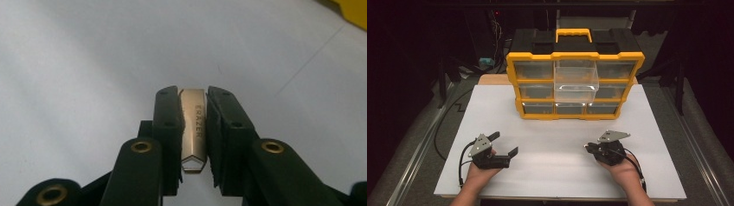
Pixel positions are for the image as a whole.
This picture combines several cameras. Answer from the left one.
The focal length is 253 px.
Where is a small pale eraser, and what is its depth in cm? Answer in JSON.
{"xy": [194, 131], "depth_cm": 9.2}
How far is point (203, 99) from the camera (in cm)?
9.9
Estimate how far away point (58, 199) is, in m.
0.06
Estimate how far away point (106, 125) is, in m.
0.14
